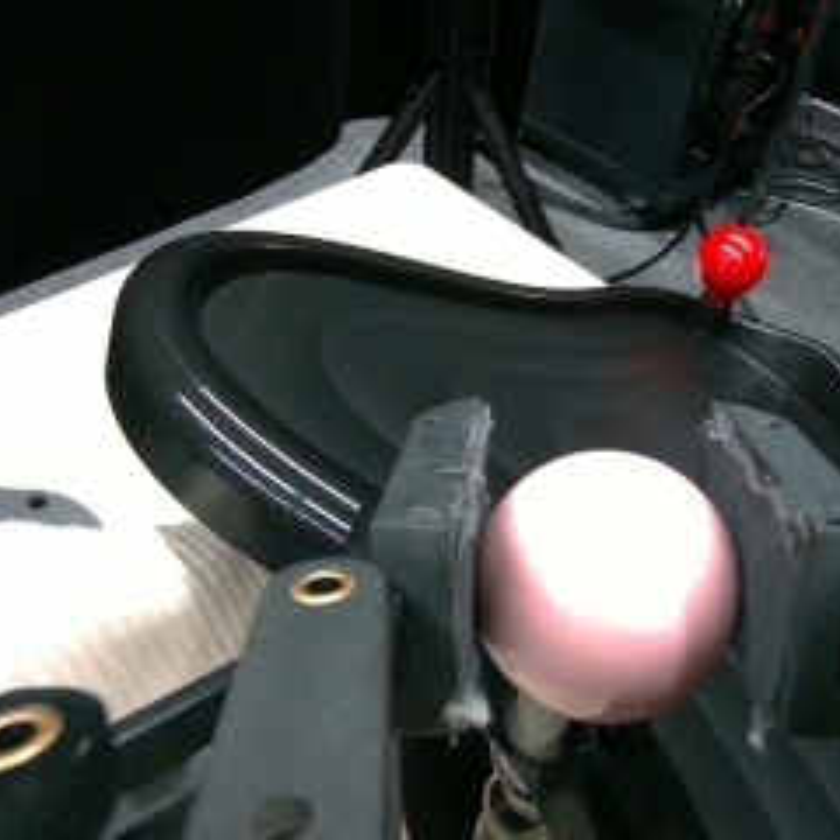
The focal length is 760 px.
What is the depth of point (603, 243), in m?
1.651
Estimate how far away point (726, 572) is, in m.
0.084
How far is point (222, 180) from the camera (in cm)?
130.3
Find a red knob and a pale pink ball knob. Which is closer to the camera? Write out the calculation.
Red knob: at (733, 260), depth ≈ 32.4 cm
Pale pink ball knob: at (607, 586), depth ≈ 7.9 cm
Comparison: 7.9 < 32.4
Answer: pale pink ball knob
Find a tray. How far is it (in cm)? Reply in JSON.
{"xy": [316, 358], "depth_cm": 17.6}
